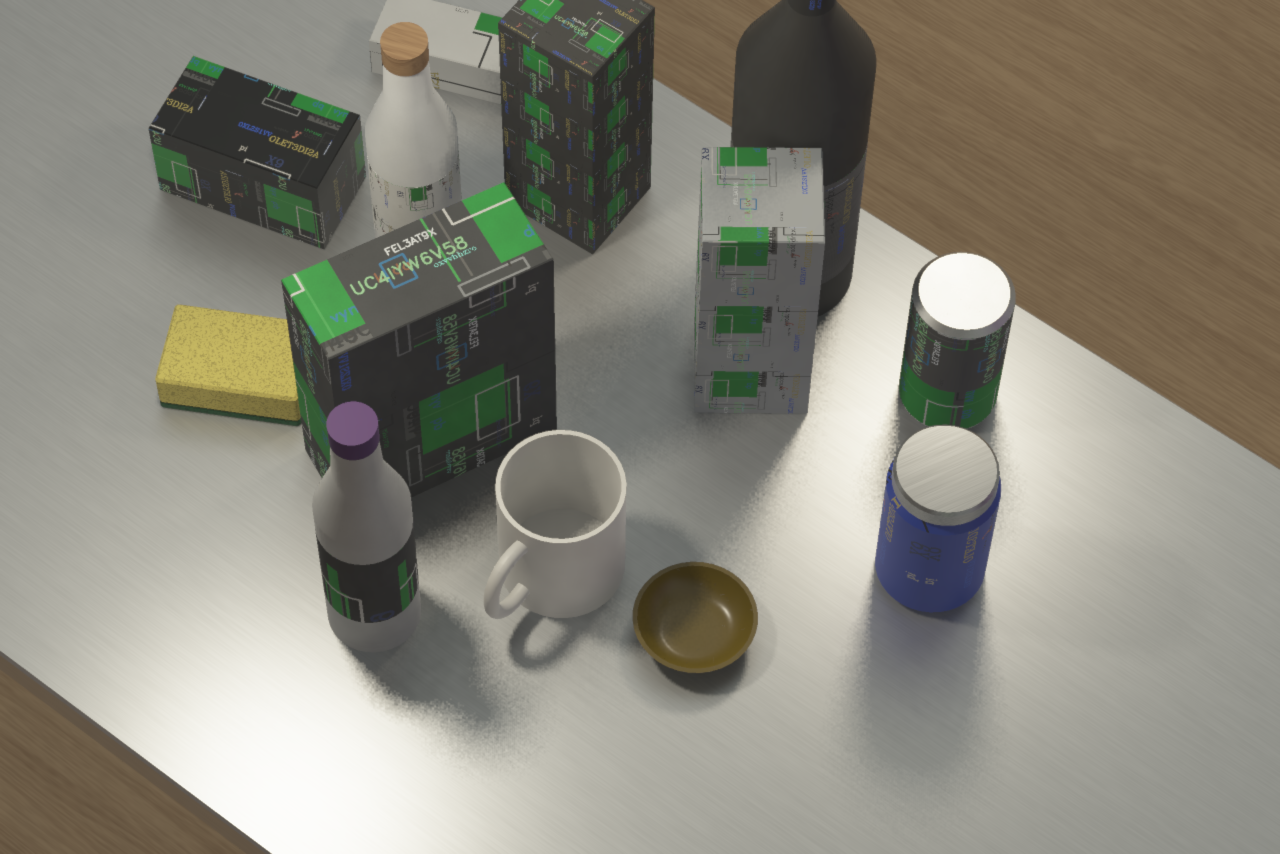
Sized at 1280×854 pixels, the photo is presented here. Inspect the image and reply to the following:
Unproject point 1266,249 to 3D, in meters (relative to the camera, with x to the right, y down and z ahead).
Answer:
(0.633, -0.179, 3.447)

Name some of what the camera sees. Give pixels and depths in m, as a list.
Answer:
- box [258, 152]: 2.281 m

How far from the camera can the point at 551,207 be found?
231.5 cm

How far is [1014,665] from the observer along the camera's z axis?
7.118 ft

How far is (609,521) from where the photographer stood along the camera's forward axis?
210.8cm

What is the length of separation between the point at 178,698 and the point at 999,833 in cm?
52.1

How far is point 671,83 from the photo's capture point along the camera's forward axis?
354.7 cm

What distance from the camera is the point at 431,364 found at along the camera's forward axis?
2108mm

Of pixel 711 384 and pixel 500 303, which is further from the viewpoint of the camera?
pixel 711 384

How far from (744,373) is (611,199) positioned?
0.552ft

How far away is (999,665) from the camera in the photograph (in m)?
2.169

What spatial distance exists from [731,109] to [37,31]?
1225 mm

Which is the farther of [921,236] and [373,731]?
[921,236]

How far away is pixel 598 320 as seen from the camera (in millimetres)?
2302

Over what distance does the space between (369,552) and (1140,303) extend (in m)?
1.519

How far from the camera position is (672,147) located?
7.797 ft

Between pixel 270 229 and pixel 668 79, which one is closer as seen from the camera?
pixel 270 229

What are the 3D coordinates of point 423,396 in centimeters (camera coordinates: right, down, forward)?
(-13.5, -1.9, 213.3)
